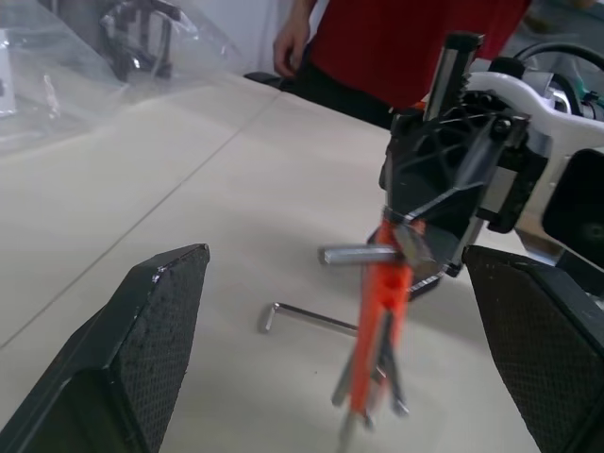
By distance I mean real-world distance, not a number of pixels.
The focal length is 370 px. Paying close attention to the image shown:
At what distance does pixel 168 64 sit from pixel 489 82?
0.477m

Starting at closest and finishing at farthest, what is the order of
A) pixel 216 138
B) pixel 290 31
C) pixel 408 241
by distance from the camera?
1. pixel 408 241
2. pixel 216 138
3. pixel 290 31

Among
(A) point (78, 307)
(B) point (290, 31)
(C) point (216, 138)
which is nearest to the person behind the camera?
(A) point (78, 307)

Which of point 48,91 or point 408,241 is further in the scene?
point 48,91

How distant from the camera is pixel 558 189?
0.148 m

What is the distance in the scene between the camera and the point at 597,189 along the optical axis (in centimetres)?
13.7

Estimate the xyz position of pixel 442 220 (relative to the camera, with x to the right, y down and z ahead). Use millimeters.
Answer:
(37, -2, 97)

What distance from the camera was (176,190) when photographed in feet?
1.067

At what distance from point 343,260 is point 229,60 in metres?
0.635

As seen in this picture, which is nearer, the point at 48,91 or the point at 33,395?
the point at 33,395

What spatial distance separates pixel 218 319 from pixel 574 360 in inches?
7.49

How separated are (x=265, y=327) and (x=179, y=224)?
114mm

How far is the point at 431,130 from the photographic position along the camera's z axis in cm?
11.7

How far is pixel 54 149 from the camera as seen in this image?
0.318m

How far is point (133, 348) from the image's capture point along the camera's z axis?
0.061 meters

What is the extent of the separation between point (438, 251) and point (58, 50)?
39.0 cm

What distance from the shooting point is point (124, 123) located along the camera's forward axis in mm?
396

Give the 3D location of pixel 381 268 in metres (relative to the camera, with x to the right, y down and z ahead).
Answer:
(0.019, 0.009, 0.088)

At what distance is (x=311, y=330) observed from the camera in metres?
0.237

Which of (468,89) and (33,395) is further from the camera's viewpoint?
(468,89)

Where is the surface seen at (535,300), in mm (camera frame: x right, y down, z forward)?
(45, 14, 70)

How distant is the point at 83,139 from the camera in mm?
346
